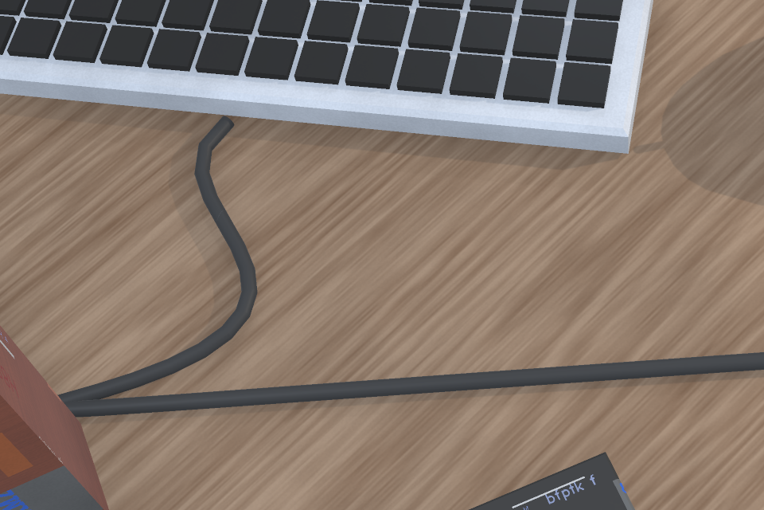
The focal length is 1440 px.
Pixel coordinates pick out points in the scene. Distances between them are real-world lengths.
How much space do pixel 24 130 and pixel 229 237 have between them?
0.102m

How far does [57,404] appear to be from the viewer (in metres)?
0.452

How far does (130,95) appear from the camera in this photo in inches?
21.03

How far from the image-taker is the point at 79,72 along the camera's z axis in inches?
21.14

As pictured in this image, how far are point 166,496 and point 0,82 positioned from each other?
0.600 feet

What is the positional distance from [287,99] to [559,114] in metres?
0.098

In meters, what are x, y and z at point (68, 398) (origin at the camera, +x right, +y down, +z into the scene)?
(-0.104, 0.047, 0.478)

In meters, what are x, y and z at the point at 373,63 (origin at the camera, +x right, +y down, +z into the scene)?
(-0.003, -0.068, 0.514)

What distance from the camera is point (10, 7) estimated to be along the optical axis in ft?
1.820

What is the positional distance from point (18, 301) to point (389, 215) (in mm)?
134

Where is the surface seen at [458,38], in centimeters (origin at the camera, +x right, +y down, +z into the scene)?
(2.7, -7.8, 51.8)

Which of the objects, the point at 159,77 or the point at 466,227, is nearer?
the point at 466,227

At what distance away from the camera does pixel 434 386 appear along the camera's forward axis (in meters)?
0.461

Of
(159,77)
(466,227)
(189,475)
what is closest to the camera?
(189,475)

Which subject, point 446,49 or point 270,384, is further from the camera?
point 446,49

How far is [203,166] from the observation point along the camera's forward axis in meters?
0.517

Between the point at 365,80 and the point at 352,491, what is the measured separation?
0.148 meters

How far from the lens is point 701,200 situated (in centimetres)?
48.6

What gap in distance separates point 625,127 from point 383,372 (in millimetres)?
117

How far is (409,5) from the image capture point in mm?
529

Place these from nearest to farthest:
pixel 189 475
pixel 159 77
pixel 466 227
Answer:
pixel 189 475, pixel 466 227, pixel 159 77

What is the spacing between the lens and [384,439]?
45.9 cm
